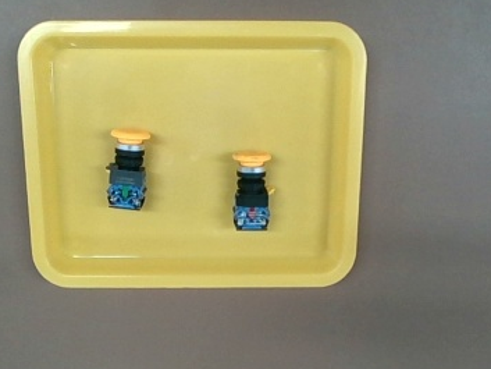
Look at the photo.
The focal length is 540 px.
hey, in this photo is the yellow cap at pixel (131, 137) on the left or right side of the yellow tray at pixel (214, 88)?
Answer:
left
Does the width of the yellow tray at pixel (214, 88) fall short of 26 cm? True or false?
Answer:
False.
